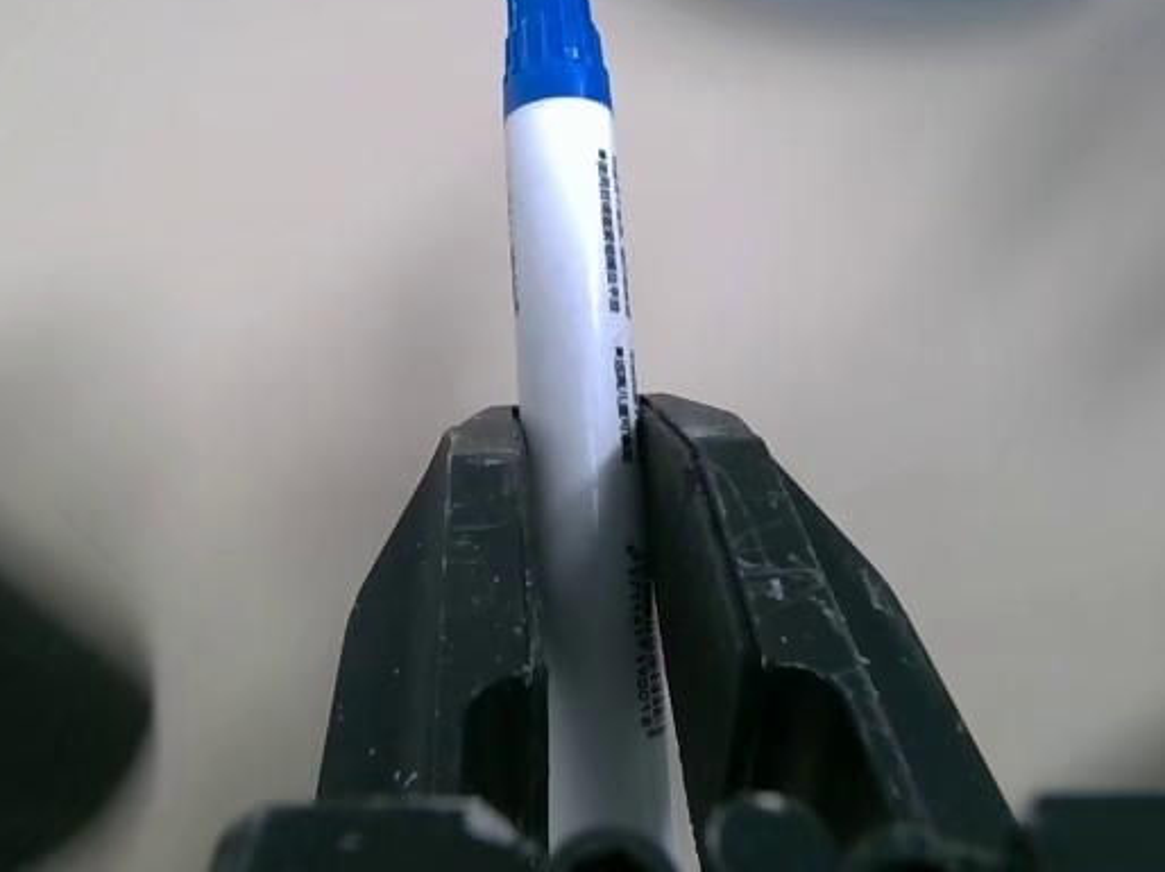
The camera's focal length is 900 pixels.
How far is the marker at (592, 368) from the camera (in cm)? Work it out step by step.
Real size: about 1.3 cm
Endpoints: (518, 374), (634, 366)
Apparent size = sqrt((634 - 518)^2 + (374 - 366)^2) = 116 px
Depth = focal length * real size / apparent size = 900 * 1.3 / 116 = 10.1 cm
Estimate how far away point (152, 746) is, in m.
0.18
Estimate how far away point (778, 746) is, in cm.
6.4
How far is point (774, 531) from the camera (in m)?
0.07
